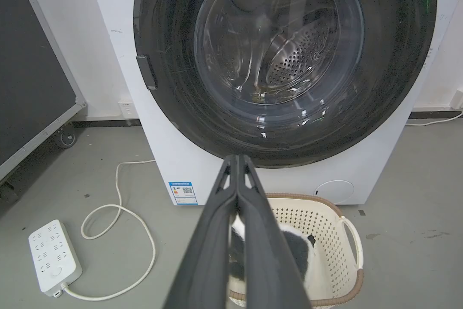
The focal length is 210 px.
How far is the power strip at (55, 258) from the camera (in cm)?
54.0
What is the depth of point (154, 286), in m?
0.520
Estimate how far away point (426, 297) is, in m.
0.465
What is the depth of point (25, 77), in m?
0.769
